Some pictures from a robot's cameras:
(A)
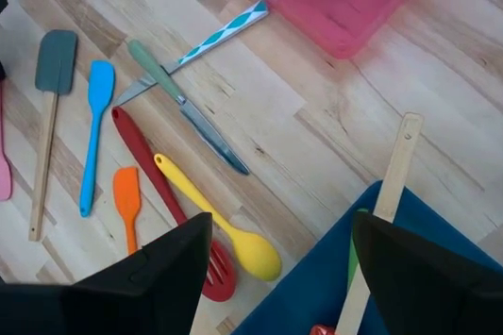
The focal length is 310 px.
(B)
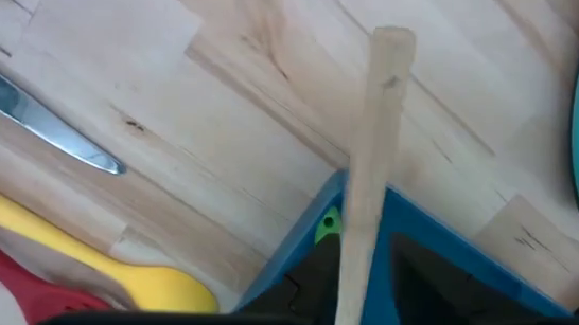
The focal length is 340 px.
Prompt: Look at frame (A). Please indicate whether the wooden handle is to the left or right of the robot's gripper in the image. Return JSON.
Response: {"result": "left"}

